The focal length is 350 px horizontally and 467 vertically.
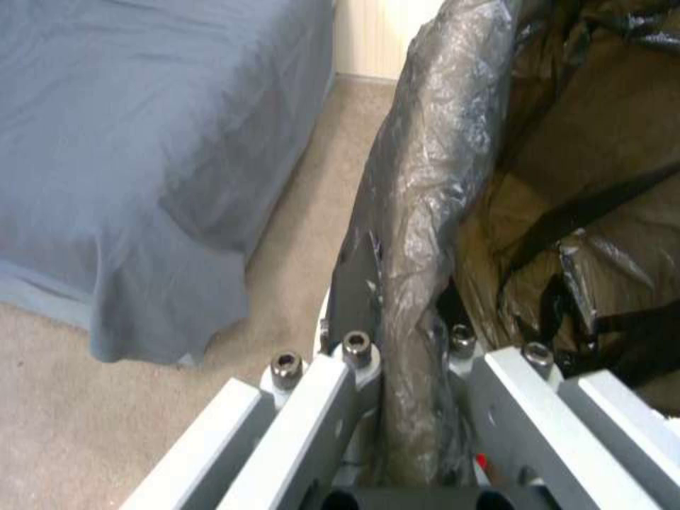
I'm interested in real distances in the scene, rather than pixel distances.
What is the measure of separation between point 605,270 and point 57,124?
0.56m

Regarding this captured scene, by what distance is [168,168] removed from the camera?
1.239ft

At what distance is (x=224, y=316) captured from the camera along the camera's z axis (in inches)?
17.65

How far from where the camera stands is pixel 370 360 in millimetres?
105

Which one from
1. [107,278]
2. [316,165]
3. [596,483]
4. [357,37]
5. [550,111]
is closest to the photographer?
[596,483]

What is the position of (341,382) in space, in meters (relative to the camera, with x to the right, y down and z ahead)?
(0.000, 0.023, 0.091)

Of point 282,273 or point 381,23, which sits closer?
point 282,273

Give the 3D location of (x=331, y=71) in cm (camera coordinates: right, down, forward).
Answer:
(-2.0, -35.0, 85.4)

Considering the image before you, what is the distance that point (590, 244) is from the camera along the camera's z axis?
24.2 centimetres

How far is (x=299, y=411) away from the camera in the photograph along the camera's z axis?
0.08 m

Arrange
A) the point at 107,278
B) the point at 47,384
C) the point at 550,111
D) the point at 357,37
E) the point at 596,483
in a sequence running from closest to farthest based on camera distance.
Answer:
1. the point at 596,483
2. the point at 550,111
3. the point at 107,278
4. the point at 47,384
5. the point at 357,37

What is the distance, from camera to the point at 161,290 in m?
0.38

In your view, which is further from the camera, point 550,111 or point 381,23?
point 381,23

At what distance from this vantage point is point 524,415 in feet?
0.26

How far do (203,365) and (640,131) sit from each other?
1.856 ft

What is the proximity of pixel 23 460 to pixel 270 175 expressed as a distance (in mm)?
467

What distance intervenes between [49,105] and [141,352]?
25.9 centimetres

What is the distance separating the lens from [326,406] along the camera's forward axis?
0.278 ft

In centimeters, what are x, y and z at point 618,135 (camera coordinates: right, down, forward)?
(16.5, -5.7, 20.6)

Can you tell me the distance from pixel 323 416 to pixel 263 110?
498 millimetres

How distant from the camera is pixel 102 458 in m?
0.49

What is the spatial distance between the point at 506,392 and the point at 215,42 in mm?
548

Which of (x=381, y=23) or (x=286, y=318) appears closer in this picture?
(x=286, y=318)
